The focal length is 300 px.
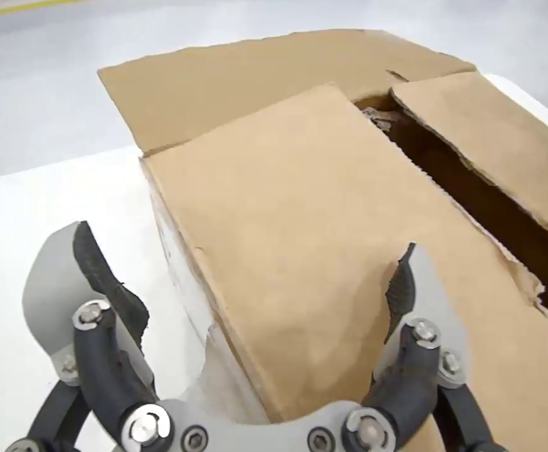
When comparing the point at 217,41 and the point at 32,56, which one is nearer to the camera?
the point at 32,56

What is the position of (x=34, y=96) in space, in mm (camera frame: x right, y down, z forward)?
(-1116, -609, 1295)

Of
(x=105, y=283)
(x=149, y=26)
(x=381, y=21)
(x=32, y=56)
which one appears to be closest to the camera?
(x=105, y=283)

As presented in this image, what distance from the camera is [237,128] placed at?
6.99 inches

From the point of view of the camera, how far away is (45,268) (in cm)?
7.8

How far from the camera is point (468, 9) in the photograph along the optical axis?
115.64 inches

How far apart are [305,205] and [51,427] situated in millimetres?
129

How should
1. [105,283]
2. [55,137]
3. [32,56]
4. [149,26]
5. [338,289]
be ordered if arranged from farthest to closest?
[149,26] > [32,56] > [55,137] > [338,289] > [105,283]

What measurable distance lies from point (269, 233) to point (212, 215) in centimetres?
2.9

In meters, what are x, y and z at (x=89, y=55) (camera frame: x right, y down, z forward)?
(-0.999, -0.928, 1.542)

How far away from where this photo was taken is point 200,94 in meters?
0.195

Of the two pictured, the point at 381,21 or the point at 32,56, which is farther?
the point at 381,21

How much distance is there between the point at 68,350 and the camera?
74 millimetres

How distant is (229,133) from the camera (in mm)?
175

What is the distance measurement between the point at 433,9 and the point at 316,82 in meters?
3.467

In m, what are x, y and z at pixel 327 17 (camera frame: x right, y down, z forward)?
(0.408, -1.581, 2.290)

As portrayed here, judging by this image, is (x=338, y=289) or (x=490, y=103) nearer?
(x=338, y=289)

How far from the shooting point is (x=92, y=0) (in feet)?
6.328

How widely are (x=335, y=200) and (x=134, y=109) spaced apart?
13.1 cm

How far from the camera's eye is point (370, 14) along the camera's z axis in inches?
96.35

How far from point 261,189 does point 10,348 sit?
0.252 meters

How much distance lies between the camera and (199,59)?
0.739ft

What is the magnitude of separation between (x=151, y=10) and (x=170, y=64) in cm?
230.1
